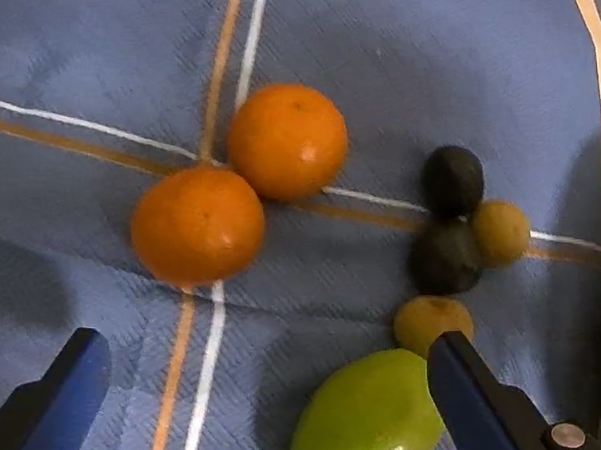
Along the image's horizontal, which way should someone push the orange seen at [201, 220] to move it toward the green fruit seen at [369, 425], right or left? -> right
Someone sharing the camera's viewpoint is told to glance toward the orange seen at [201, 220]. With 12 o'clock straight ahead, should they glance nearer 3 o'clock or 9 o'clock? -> 9 o'clock
